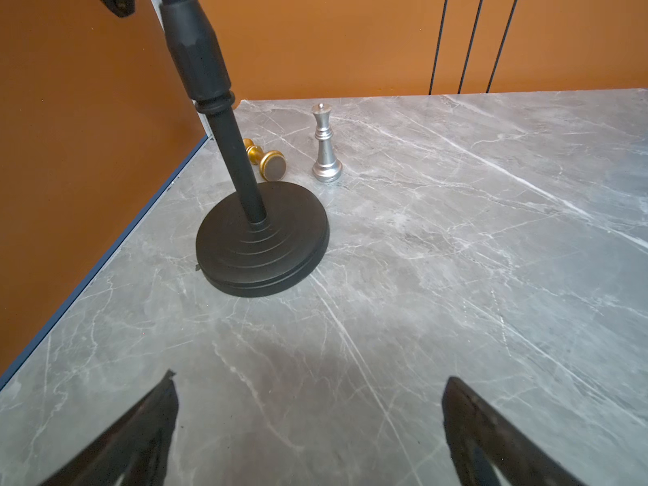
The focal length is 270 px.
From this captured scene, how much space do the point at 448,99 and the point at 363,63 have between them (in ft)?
0.41

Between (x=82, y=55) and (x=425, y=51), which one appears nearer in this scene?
(x=82, y=55)

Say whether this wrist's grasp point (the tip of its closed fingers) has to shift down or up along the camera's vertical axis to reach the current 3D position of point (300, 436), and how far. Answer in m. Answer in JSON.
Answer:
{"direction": "down", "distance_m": 0.047}

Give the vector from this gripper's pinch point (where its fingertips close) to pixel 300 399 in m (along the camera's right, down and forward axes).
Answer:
(-0.010, 0.035, 0.060)

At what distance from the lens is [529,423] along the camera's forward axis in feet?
0.47

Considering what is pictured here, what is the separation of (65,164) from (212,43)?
0.23 meters

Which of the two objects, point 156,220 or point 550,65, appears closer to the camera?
point 156,220

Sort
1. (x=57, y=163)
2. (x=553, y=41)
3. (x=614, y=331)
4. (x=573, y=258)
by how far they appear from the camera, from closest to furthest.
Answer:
1. (x=614, y=331)
2. (x=573, y=258)
3. (x=57, y=163)
4. (x=553, y=41)

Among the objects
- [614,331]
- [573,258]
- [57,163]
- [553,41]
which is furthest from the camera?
[553,41]

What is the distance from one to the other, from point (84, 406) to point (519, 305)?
0.919ft

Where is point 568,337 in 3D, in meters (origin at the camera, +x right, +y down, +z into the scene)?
(0.142, 0.052, 0.166)

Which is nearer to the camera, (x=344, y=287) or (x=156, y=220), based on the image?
(x=344, y=287)

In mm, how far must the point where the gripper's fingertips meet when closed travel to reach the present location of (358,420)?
69

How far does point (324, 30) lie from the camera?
1.173ft

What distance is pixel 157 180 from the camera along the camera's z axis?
1.183ft

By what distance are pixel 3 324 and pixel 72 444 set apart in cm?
14.4

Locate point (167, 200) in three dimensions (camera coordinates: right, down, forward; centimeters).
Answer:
(-16.9, -4.3, 28.5)

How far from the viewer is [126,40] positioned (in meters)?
0.30

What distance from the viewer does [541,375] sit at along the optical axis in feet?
0.51

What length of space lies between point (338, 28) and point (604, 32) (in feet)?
0.98

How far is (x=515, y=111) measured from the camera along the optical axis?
327 millimetres

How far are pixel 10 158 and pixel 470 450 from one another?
0.35 meters

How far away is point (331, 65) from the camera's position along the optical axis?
0.39 meters

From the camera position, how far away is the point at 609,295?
180 millimetres

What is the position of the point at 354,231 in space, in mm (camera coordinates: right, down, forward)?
(25, -9, 233)

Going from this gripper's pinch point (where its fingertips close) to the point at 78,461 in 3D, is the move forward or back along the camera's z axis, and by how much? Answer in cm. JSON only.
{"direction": "back", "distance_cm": 3.3}

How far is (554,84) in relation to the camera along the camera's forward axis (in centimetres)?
35.9
